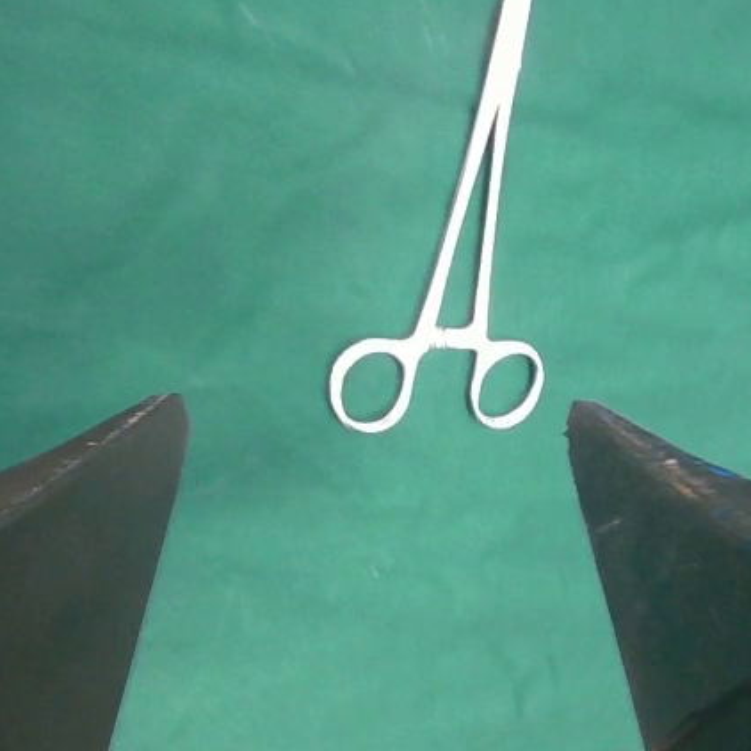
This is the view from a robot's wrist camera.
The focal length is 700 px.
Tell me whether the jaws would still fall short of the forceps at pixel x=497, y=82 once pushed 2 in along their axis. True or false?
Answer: true
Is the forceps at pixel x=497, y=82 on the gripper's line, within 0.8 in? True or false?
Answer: false
